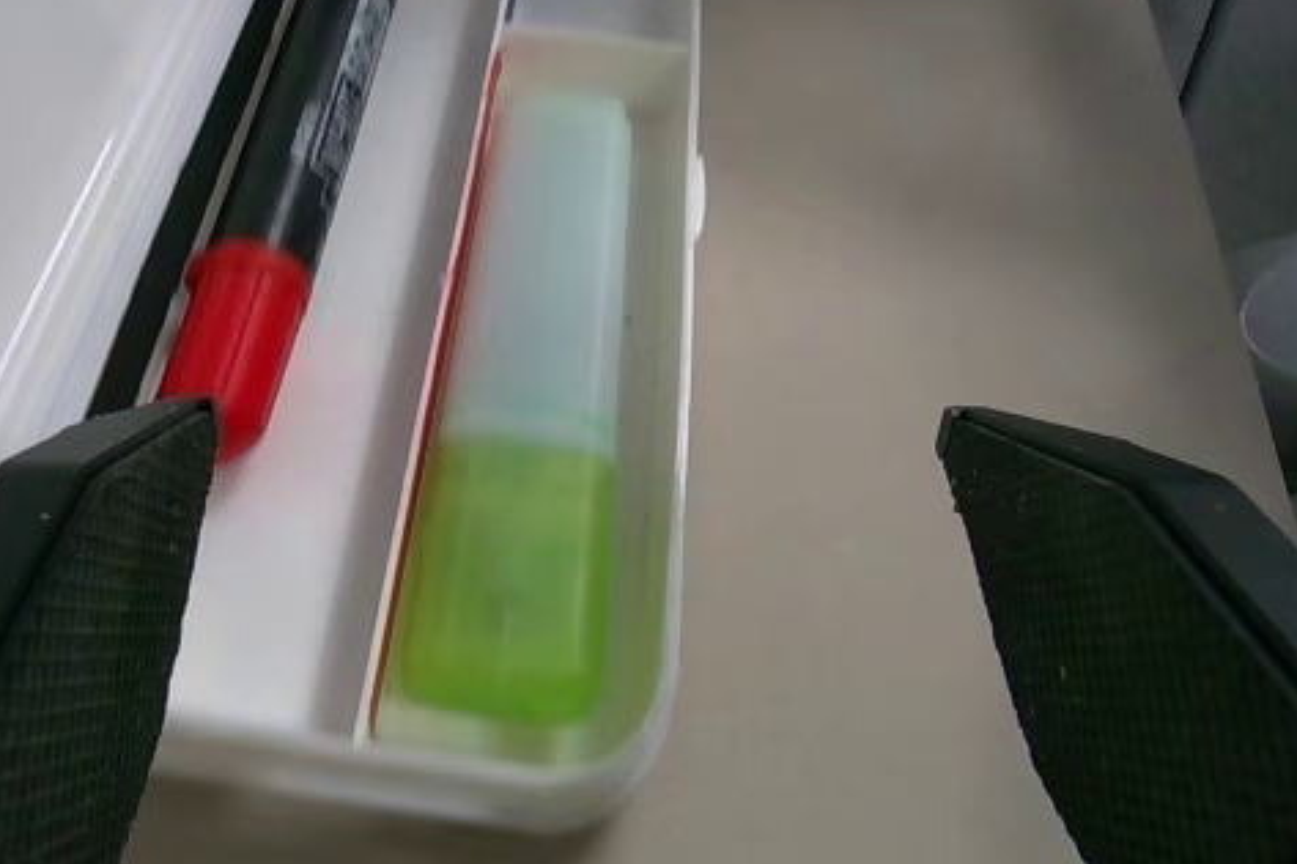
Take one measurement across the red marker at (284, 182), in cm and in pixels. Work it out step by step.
True size ≈ 1.6 cm
Edges: (236, 166), (335, 199)
Apparent size = √((335 - 236)² + (199 - 166)²) = 104 px
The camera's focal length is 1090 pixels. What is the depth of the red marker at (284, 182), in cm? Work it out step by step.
Distance = focal length · true size / apparent size = 1090 · 1.6 / 104 = 16.8 cm
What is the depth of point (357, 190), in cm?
19.7
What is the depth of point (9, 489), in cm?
7.4
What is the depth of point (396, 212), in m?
0.195
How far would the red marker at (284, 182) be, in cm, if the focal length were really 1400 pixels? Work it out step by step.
Distance = focal length · true size / apparent size = 1400 · 1.6 / 104 = 21.5 cm
